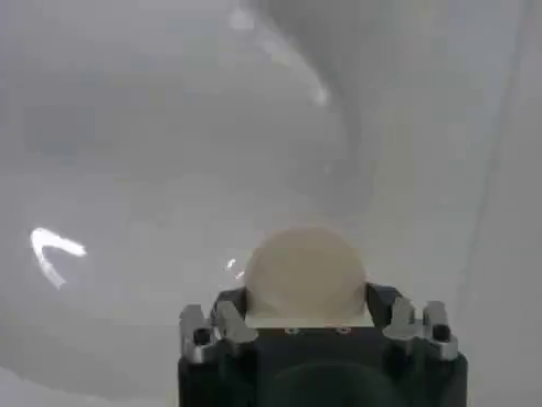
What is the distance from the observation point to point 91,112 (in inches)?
10.47

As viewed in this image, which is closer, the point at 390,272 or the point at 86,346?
the point at 86,346

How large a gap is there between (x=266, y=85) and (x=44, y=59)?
6.05 inches

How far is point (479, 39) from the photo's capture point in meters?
0.355

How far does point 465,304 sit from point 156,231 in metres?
0.347

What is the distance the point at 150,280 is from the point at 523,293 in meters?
0.418

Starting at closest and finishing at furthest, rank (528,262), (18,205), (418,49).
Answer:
1. (18,205)
2. (418,49)
3. (528,262)

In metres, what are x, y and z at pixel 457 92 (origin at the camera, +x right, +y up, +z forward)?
(0.192, 0.114, 0.358)

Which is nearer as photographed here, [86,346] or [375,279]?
[86,346]

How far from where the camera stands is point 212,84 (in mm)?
285

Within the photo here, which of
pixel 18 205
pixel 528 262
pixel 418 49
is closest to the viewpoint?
pixel 18 205

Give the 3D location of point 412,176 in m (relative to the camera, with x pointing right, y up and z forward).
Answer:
(0.144, 0.027, 0.357)

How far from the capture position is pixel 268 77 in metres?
0.290

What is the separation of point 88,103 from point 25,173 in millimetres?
66

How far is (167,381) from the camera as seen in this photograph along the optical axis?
1.009ft

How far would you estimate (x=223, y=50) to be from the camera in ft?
0.912

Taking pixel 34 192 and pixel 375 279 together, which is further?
pixel 375 279

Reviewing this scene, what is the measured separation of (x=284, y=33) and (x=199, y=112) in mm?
98

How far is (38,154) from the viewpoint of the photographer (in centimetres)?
26.3

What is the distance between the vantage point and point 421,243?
0.373 meters

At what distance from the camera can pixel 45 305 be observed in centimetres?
27.8

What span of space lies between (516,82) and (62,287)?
477mm

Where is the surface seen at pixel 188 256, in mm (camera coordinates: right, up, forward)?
(-69, -44, 305)
